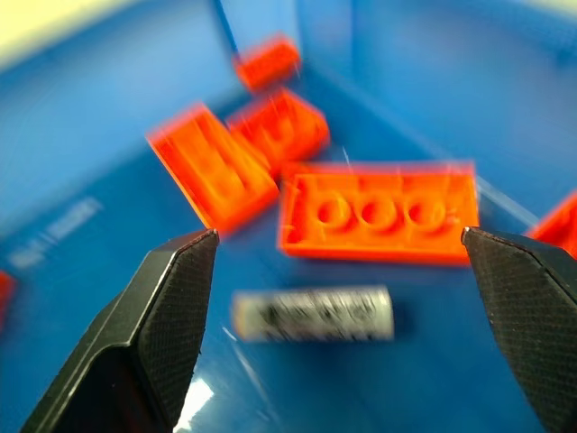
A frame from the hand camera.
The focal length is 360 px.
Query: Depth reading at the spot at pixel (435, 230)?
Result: 12.0 centimeters
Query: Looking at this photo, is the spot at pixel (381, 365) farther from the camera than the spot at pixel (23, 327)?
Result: no
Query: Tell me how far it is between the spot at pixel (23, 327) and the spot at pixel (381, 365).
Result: 13.7 centimeters
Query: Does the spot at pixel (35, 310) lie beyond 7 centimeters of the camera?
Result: yes
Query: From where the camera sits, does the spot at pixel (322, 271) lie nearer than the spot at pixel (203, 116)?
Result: yes
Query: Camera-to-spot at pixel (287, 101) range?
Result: 16.4 centimeters
